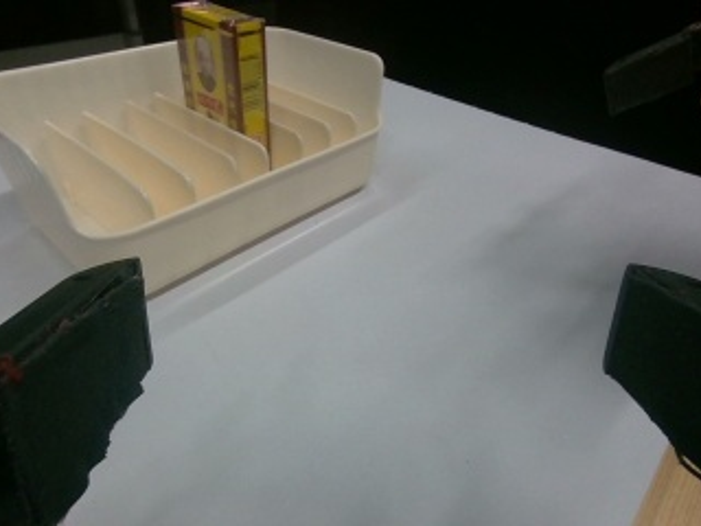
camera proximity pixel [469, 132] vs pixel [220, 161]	pixel [220, 161]
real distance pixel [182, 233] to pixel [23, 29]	187.5 centimetres
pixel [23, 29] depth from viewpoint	159.0 centimetres
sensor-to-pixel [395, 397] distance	22.3 centimetres
